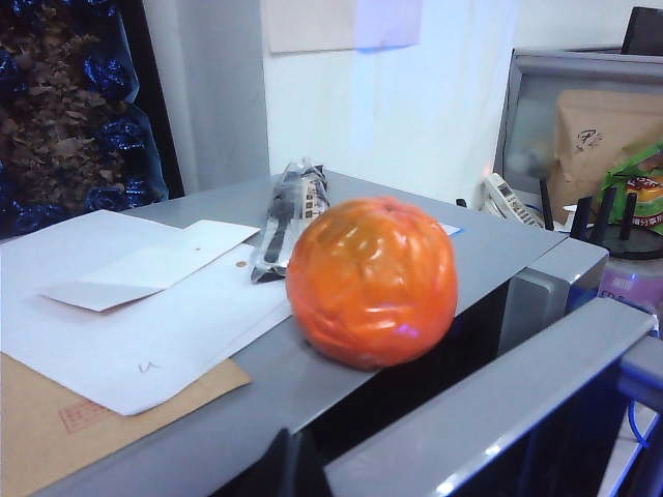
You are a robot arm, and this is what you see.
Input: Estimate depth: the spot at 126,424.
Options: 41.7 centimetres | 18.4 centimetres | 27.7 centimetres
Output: 18.4 centimetres
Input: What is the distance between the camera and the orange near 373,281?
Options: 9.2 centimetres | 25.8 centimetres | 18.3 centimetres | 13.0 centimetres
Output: 18.3 centimetres
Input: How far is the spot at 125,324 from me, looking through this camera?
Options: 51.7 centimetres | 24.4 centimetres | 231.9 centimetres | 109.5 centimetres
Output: 24.4 centimetres
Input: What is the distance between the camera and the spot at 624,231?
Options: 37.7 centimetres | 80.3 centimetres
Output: 80.3 centimetres
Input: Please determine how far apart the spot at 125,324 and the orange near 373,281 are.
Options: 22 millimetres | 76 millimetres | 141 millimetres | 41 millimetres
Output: 141 millimetres
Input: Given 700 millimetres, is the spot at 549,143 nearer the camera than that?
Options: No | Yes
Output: No
